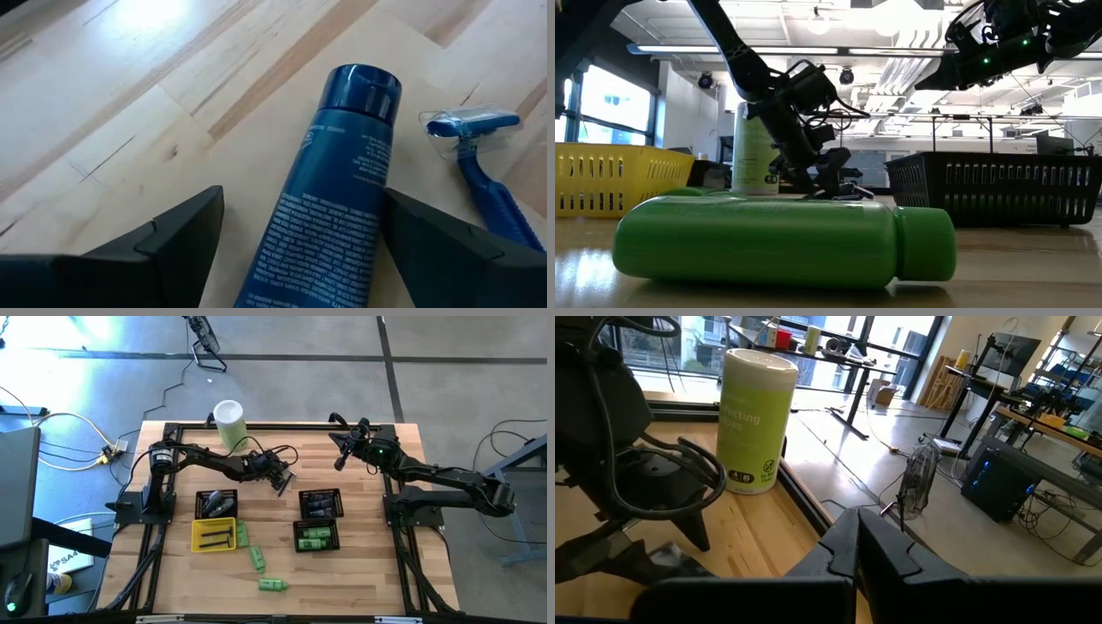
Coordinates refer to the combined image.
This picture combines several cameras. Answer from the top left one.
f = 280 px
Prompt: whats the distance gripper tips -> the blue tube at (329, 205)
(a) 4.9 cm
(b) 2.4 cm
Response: b

